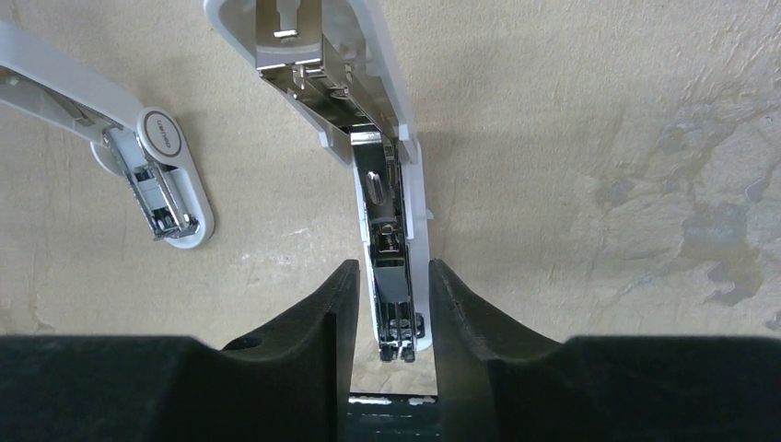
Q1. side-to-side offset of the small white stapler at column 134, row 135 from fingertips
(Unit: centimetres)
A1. 11.2 centimetres left.

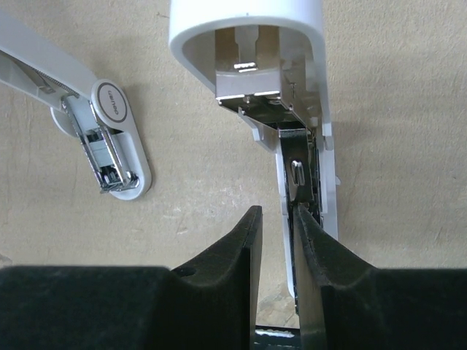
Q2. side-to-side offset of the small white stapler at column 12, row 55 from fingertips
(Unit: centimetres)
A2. 9.9 centimetres left.

